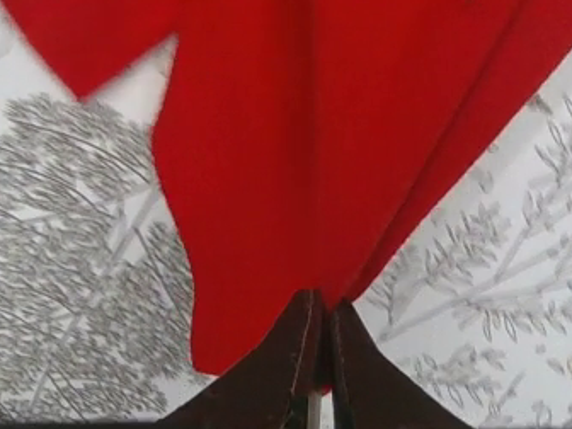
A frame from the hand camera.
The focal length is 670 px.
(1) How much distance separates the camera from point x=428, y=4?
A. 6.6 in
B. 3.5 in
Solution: A
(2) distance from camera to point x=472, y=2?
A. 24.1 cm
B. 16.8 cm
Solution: B
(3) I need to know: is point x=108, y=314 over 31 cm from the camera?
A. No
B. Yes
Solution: A
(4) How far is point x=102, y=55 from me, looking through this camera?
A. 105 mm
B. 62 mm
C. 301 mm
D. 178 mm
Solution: D
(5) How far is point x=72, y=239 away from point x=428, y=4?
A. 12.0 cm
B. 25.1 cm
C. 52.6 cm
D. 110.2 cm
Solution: A
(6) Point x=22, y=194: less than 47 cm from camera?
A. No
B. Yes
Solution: B
